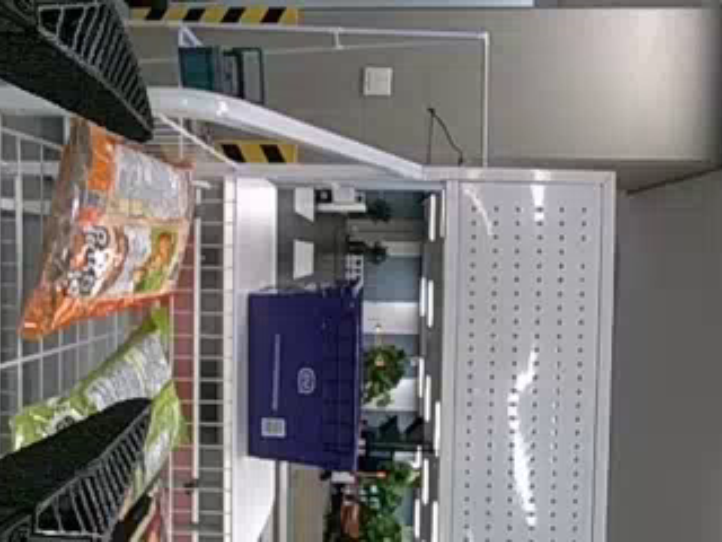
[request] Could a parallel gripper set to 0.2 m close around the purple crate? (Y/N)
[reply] N
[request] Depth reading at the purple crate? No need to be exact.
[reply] 1.4 m
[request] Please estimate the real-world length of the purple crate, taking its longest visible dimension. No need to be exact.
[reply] 0.5 m
